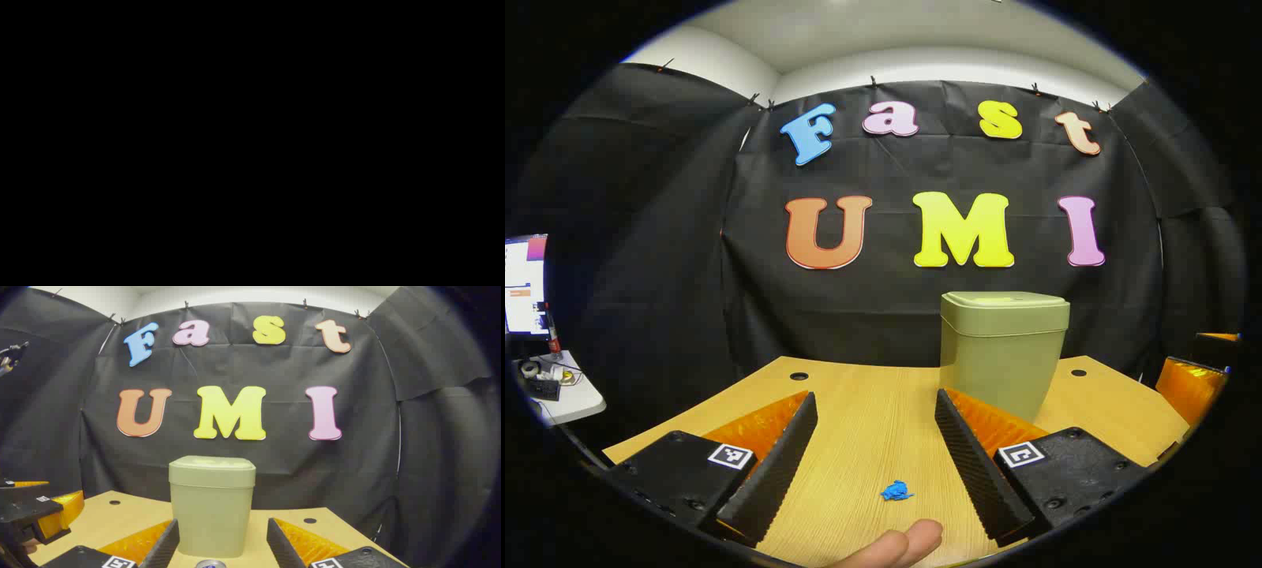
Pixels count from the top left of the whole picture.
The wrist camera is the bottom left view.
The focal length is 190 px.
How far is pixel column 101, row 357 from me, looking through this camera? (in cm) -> It's roughly 84.3 centimetres from the lens.
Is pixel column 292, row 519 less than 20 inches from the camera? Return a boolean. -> false
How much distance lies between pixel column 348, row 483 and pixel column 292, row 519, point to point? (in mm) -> Roughly 376 millimetres in a straight line.
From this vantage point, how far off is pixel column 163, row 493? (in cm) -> I'd estimate 78.9 centimetres.
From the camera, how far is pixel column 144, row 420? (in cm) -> I'd say 84.8 centimetres.
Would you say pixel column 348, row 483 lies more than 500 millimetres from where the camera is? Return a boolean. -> true
